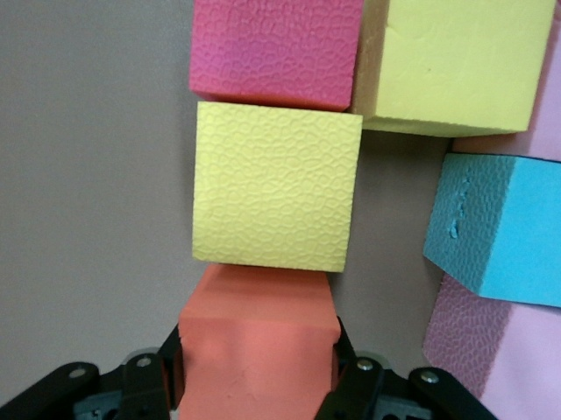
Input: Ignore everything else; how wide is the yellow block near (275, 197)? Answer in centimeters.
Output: The yellow block near (275, 197): about 5.9 centimeters.
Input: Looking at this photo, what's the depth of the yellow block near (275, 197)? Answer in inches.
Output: The depth is 5.0 inches.
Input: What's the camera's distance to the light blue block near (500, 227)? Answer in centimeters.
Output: The light blue block near (500, 227) sits about 13.5 centimeters away.
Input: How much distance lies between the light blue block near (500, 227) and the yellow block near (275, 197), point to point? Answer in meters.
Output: Around 0.091 meters.
